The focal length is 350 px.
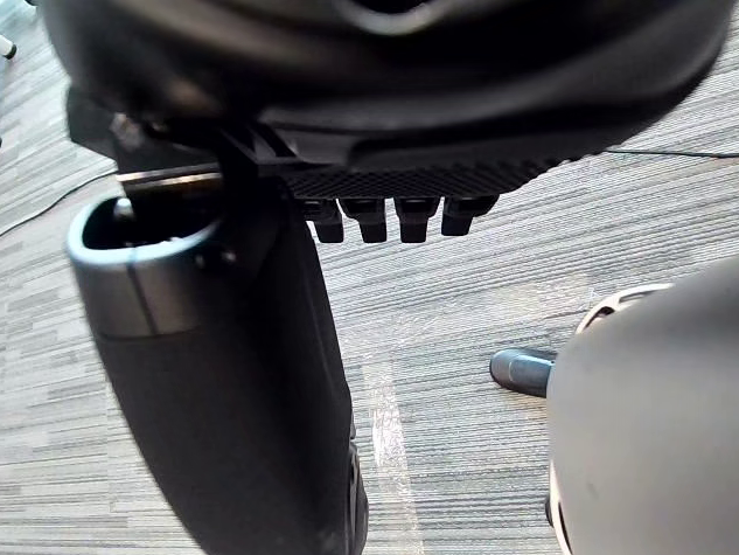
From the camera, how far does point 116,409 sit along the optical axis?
30.44 inches

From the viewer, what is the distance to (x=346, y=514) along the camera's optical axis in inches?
2.84

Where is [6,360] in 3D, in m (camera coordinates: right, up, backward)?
(-0.970, -0.222, -0.933)

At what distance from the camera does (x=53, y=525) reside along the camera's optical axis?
788mm

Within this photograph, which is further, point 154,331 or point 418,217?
point 418,217

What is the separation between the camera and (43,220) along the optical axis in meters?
0.978

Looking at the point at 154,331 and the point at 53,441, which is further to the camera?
the point at 53,441

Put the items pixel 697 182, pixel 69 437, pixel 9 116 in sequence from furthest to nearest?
pixel 9 116
pixel 69 437
pixel 697 182

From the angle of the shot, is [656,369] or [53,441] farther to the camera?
[53,441]

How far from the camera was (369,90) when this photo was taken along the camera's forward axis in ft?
0.128

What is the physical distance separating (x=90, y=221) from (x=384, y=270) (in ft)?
1.873

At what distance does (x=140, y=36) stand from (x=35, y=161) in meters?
1.436

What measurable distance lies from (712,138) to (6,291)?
5.299ft

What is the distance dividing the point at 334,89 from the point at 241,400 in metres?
0.041

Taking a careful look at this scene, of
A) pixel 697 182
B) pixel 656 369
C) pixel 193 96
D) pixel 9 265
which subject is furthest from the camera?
pixel 9 265

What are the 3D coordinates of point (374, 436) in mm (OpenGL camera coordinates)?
(10, -266, -581)

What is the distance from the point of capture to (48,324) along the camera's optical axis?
89.6cm

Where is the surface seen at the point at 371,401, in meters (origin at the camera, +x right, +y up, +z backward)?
(0.006, -0.210, -0.590)

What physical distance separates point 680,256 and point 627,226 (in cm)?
7.7

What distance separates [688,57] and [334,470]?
0.257ft

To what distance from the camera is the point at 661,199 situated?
494mm

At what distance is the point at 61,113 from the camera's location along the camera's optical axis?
1.041 metres

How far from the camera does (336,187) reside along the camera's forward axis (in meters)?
0.066
